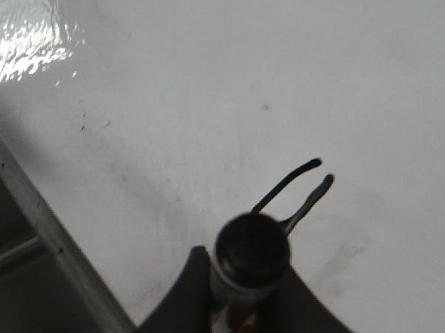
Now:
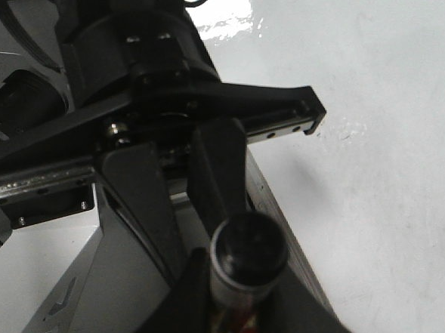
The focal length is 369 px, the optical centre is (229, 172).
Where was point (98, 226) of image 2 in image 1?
out of view
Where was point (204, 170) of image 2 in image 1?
moved
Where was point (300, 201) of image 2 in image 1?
[52, 190]
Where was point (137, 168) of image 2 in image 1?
out of view
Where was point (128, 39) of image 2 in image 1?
out of view
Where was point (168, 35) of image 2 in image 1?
moved
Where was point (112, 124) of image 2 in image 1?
out of view
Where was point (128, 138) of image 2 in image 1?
moved
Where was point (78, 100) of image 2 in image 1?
moved
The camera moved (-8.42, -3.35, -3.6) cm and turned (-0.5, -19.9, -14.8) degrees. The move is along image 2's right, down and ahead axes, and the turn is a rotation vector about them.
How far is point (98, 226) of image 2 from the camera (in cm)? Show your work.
In image 1: out of view, so can't triangulate
Depth ≈ 44.7 cm
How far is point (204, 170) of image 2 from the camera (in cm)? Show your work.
In image 1: it moved, so can't triangulate
Depth ≈ 14.0 cm
